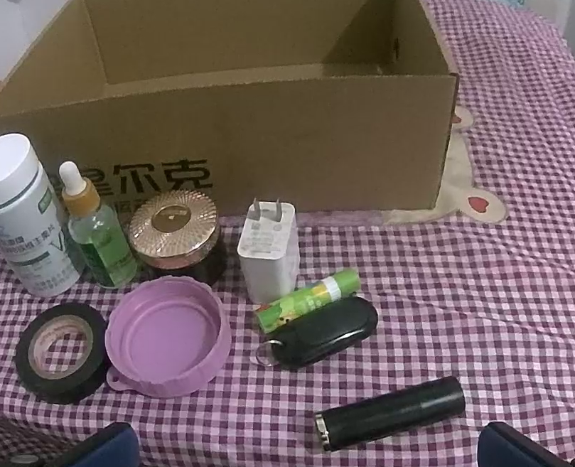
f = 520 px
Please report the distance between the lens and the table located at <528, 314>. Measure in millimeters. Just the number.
297

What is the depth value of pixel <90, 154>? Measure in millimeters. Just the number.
325

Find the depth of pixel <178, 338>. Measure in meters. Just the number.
0.301

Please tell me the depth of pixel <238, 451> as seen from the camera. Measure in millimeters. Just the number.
258

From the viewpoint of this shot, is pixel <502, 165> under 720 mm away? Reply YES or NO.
YES

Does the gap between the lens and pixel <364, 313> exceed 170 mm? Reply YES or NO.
YES

